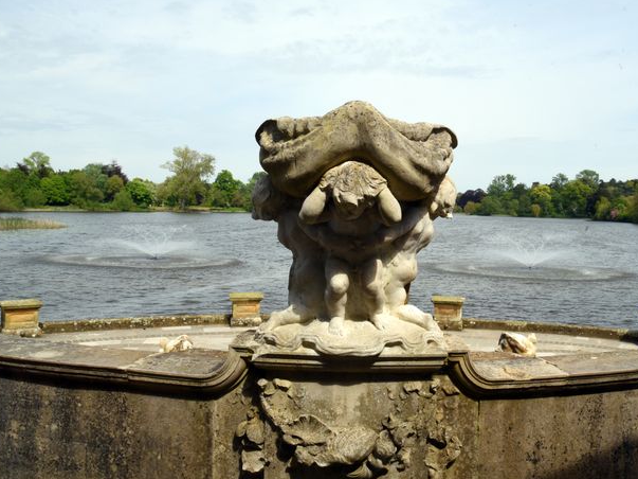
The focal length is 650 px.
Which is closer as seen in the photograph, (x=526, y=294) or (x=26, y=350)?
(x=26, y=350)

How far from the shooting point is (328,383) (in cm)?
359

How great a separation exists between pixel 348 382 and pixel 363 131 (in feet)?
4.50

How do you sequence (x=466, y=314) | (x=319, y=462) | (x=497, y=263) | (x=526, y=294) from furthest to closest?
(x=497, y=263)
(x=526, y=294)
(x=466, y=314)
(x=319, y=462)

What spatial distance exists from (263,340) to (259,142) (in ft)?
3.67

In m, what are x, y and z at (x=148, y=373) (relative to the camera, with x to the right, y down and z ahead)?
(-0.95, 0.75, 3.64)

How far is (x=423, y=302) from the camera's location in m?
19.7

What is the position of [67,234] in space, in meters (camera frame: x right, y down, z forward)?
(-20.49, -0.38, 53.25)

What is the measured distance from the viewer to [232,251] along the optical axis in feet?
138

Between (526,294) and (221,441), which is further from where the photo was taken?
(526,294)

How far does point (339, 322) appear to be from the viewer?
3795mm

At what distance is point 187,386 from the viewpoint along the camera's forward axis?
3.62 meters

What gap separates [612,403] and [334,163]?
2174 millimetres

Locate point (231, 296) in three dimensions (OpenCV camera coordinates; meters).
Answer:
(-1.31, 0.85, 9.72)

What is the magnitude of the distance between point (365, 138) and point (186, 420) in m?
1.87

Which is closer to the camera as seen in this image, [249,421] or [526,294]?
[249,421]

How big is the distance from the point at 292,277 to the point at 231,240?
48.8 metres

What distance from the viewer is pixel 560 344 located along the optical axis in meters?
8.75

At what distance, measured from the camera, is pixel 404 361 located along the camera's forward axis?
3.51 m

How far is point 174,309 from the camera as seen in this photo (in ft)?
64.9

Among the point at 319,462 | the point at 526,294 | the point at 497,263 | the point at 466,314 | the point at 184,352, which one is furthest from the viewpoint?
the point at 497,263

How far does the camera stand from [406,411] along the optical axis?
3588 millimetres

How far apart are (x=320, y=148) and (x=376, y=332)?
3.64 ft
